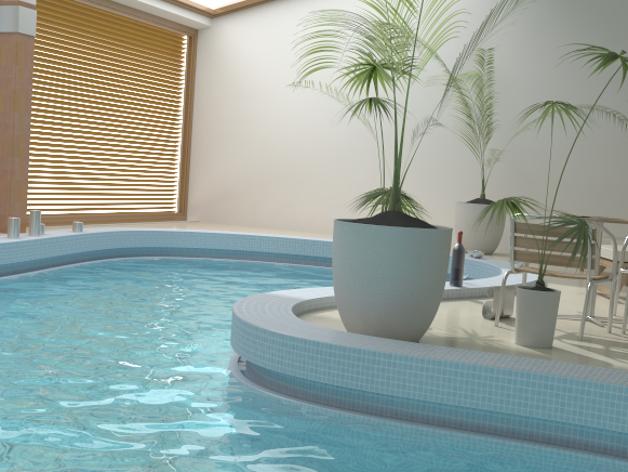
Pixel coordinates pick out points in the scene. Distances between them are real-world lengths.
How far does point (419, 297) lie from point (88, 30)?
894 centimetres

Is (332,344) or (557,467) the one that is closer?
(557,467)

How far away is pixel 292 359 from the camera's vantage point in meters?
4.82

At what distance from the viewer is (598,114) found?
1293 centimetres

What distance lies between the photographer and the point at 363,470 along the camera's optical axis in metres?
3.79

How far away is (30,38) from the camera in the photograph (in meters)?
10.5

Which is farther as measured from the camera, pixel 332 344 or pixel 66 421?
pixel 332 344

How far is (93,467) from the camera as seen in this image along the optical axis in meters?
3.55

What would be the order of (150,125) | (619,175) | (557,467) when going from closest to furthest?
(557,467), (619,175), (150,125)

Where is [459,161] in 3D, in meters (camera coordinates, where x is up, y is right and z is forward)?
(1.04, 2.04, 13.62)

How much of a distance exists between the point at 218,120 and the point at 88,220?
3.16 m

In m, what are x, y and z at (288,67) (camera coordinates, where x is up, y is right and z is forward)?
(2.53, -0.40, 14.53)

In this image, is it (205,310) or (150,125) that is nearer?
(205,310)

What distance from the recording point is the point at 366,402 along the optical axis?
4.71m

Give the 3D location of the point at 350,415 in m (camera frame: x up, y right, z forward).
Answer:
(-0.87, 0.18, 4.64)

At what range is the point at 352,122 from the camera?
1418 centimetres

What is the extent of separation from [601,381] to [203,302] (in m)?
4.42

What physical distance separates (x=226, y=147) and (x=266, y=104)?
938 millimetres

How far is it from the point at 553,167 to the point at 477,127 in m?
1.32

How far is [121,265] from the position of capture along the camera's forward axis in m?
10.4

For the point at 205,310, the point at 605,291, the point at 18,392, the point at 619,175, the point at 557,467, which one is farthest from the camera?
the point at 619,175

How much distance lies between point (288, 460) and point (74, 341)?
255cm

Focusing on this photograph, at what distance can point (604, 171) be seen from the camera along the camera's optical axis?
1293 centimetres
